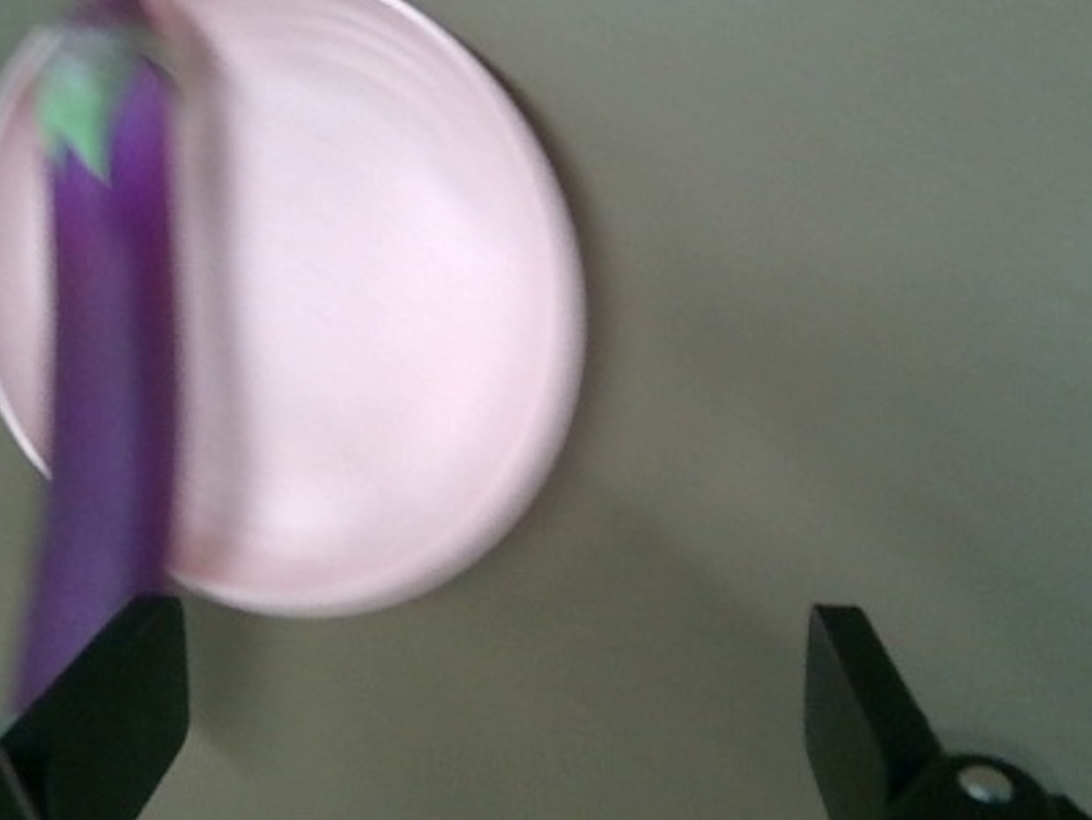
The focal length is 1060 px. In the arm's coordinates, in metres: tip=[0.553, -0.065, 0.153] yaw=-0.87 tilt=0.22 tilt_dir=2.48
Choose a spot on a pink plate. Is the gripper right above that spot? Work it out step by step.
Pink plate: at (368, 284)
Where the gripper would land: (640, 403)
Offset right in the picture ≈ -0.082 m
Offset up in the picture ≈ 0.036 m
Picture right, in the arm's axes = (cos(yaw), sin(yaw)) = (cos(-0.87), sin(-0.87)) = (0.645, -0.764)
Picture up, in the arm's axes = (-sin(yaw), cos(yaw)) = (0.764, 0.645)
Move = offset right × picture right + offset up × picture up = -0.082 × (0.645, -0.764) + 0.036 × (0.764, 0.645) = (-0.025, 0.086) m
Target = tip + move = (0.553, -0.065) + (-0.025, 0.086) = (0.528, 0.021) m
Length of the move = √((-0.025)² + 0.086²) = 0.090 m
Lined up (within 0.02 m)? 0.090 ≥ 0.02, so no
